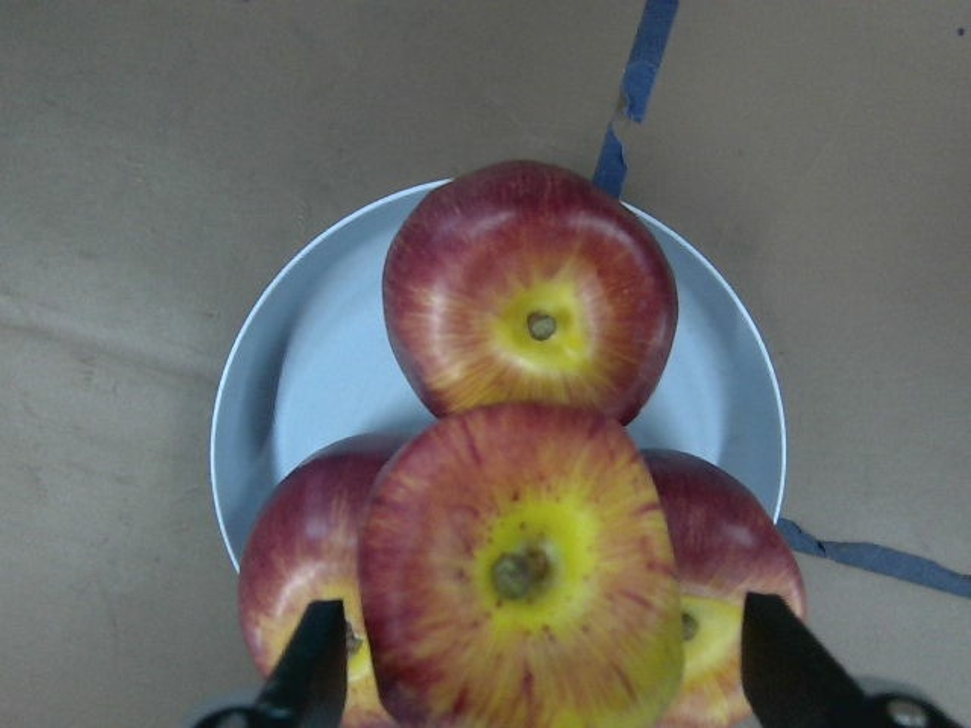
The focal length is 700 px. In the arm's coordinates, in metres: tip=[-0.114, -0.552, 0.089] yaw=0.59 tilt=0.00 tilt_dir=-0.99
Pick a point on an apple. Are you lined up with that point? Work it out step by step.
Apple: at (527, 287)
Going straight down, the gripper lands at: (524, 507)
Offset right in the picture ≈ -0.002 m
Offset up in the picture ≈ 0.076 m
Picture right, in the arm's axes = (cos(yaw), sin(yaw)) = (cos(0.59), sin(0.59)) = (0.831, 0.556)
Picture up, in the arm's axes = (-sin(yaw), cos(yaw)) = (-0.556, 0.831)
Move = offset right · picture right + offset up · picture up = -0.002 · (0.831, 0.556) + 0.076 · (-0.556, 0.831) = (-0.044, 0.062) m
Target = tip + move = (-0.114, -0.552) + (-0.044, 0.062) = (-0.158, -0.490) m
Distance to move = √((-0.044)² + 0.062²) = 0.076 m
Lined up (within 0.02 m)? 0.076 ≥ 0.02, so no
